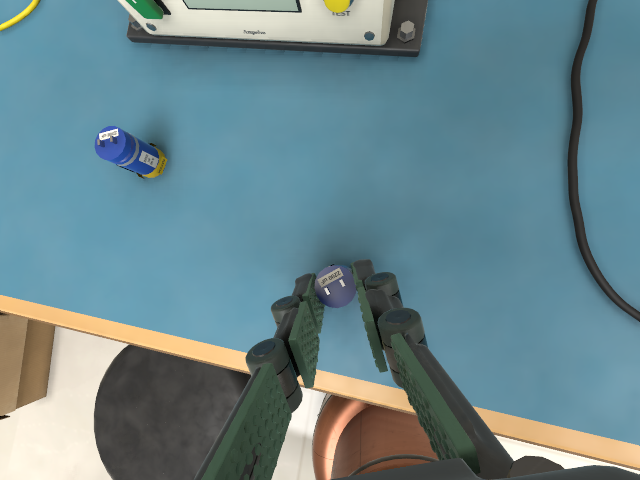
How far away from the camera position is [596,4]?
0.659 feet

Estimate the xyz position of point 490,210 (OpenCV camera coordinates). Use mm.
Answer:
(119, -21, 200)

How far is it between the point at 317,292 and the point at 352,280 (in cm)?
2.2

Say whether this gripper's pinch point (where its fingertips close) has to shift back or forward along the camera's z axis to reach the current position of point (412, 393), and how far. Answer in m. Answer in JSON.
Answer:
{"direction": "back", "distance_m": 0.077}

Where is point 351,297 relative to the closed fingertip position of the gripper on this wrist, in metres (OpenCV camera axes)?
(0.008, 0.000, 0.001)

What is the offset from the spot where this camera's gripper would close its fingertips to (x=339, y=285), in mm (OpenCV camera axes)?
(1, -7, 3)

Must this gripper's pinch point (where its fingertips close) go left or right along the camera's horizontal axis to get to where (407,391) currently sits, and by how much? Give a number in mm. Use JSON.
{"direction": "right", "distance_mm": 18}

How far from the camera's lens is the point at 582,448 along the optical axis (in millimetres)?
181

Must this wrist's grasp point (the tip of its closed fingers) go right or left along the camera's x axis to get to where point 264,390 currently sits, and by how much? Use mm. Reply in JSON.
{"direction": "left", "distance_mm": 29}

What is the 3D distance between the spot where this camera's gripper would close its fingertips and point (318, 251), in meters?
0.057

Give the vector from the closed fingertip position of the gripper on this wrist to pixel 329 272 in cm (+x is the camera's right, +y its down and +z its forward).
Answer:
(-0.5, -1.5, 0.4)

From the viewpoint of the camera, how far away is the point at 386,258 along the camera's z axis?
20.8 centimetres

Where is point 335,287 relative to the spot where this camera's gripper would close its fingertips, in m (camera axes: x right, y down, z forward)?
(-0.001, -0.006, 0.003)

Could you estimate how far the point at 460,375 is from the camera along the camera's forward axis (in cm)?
19.5

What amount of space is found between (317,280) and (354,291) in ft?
0.074

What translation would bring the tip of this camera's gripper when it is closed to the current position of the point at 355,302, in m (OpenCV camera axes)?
(0.015, 0.011, 0.042)

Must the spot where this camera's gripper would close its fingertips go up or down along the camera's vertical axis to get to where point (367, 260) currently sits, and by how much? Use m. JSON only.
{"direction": "up", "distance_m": 0.021}

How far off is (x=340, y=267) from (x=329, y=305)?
0.023 m

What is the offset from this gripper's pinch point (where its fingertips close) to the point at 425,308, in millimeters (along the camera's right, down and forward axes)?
(63, 14, 35)

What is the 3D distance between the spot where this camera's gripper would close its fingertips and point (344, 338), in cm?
5.6
